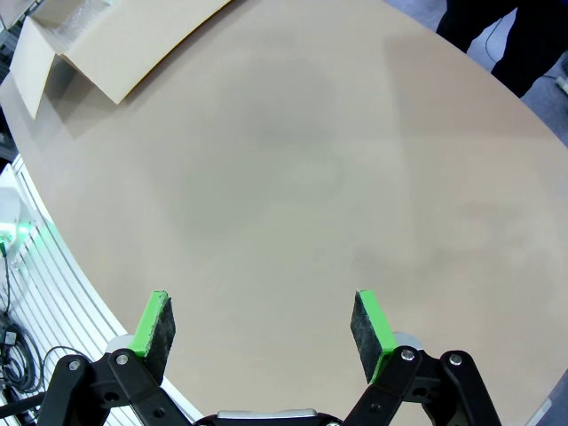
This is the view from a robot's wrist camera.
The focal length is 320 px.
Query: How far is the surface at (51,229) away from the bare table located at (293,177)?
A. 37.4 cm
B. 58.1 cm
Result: B
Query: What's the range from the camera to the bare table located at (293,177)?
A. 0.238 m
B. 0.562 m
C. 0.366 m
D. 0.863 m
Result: C
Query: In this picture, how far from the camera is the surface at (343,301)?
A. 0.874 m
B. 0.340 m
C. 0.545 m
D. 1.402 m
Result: B
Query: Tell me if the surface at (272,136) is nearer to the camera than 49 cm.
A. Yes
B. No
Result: A
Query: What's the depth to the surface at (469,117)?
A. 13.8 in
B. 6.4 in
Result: A
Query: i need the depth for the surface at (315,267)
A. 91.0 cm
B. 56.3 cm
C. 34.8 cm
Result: C
